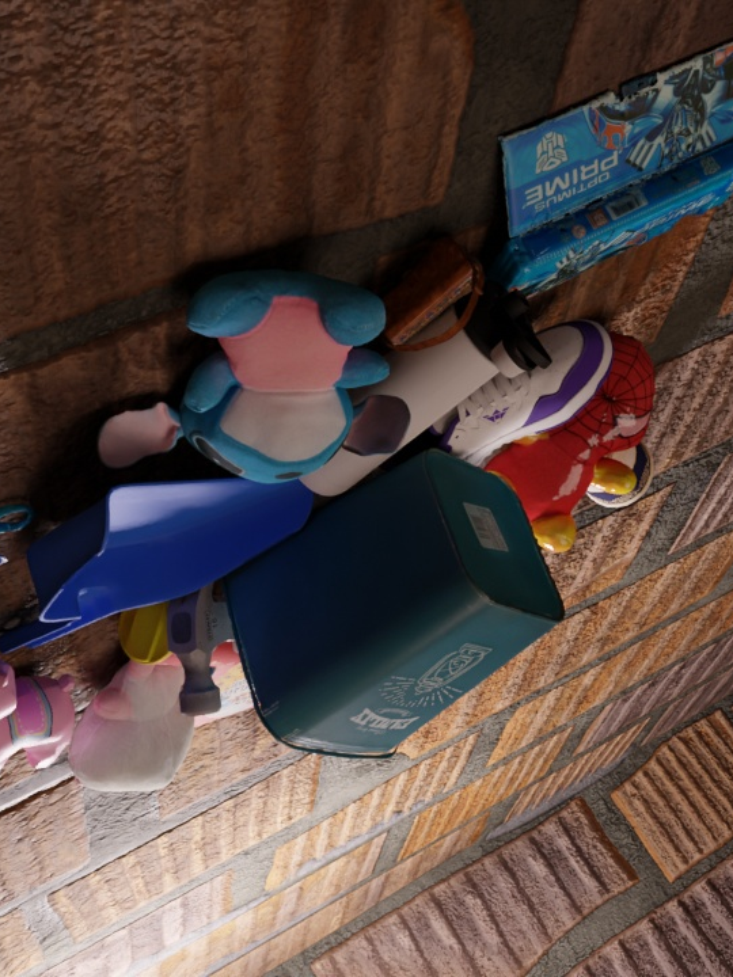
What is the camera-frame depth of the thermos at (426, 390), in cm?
97.5
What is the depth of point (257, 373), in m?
0.822
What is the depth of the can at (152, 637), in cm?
113.9
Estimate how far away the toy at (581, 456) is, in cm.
119.4
